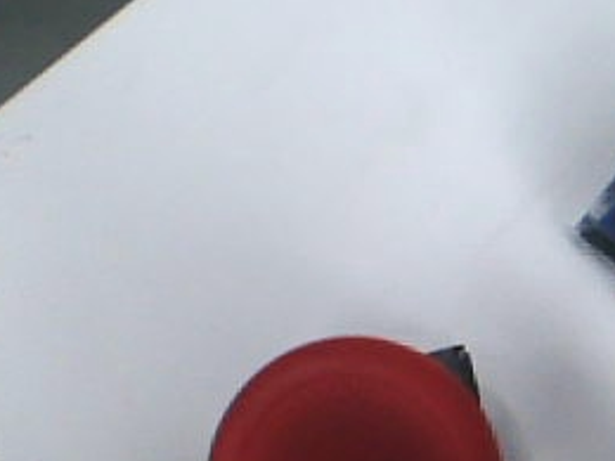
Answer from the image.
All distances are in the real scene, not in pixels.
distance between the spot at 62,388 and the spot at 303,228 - 6 cm
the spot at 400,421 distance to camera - 15 cm
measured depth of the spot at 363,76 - 23 cm
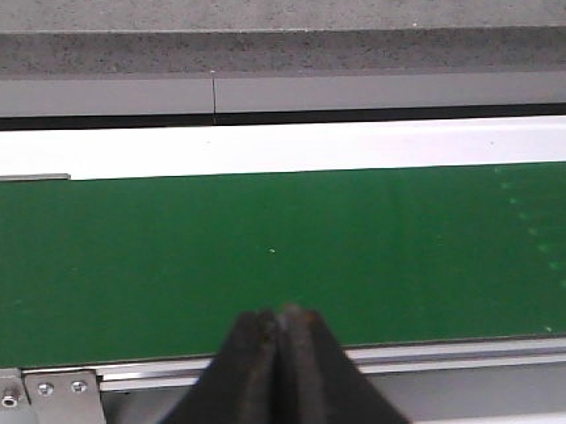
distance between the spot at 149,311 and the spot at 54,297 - 5 cm
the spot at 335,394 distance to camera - 8 cm
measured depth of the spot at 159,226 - 39 cm
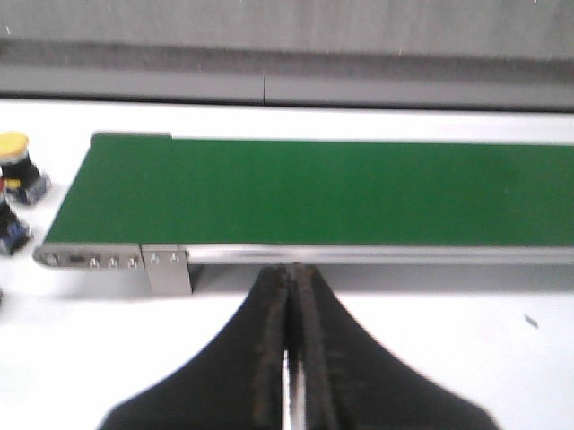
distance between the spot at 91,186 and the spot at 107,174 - 2 cm
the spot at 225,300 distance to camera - 39 cm
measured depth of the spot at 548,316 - 40 cm
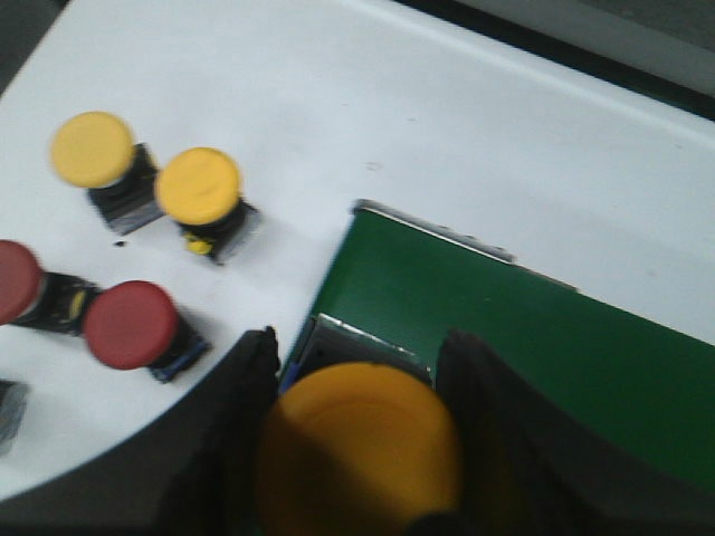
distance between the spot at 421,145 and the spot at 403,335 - 15 cm
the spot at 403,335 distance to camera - 25 cm
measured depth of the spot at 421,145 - 35 cm
